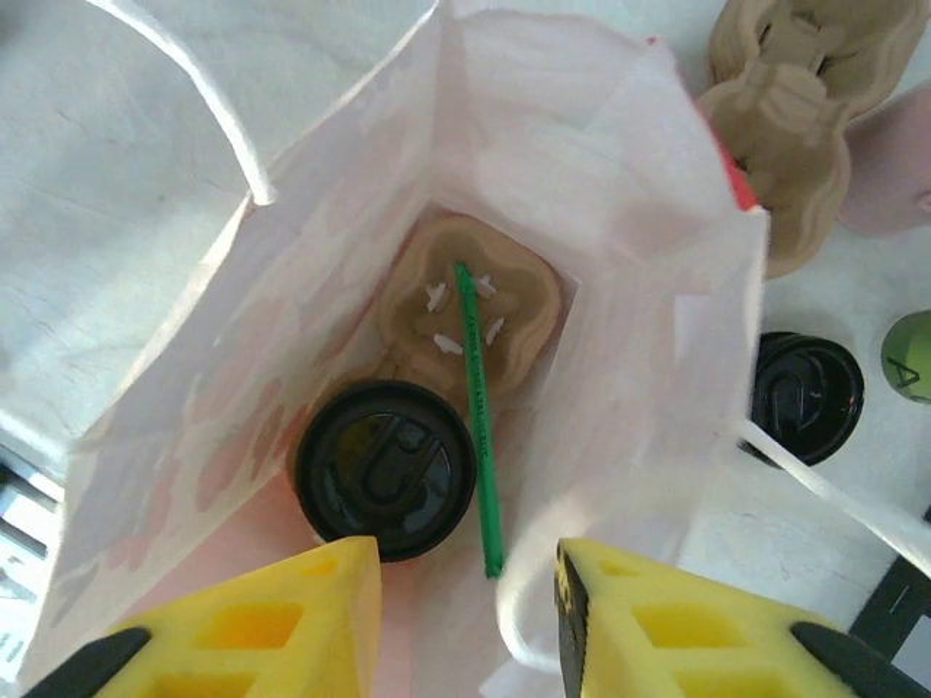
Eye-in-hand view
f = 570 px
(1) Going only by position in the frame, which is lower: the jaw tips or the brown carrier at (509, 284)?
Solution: the jaw tips
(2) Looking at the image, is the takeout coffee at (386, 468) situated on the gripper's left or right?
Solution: left
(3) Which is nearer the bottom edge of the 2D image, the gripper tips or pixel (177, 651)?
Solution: pixel (177, 651)
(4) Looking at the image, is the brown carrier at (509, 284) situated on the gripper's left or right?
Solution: right
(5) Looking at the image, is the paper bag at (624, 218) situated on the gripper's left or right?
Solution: right
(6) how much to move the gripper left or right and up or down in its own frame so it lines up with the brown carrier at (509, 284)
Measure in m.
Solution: right by 0.031 meters, then down by 0.057 meters
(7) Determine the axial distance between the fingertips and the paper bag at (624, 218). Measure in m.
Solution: 0.162 meters
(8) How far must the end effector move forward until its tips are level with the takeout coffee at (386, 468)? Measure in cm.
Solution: 15.0 centimeters
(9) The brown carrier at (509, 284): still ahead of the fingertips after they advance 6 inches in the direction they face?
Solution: yes
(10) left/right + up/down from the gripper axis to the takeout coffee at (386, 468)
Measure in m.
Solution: left by 0.037 meters, then down by 0.097 meters
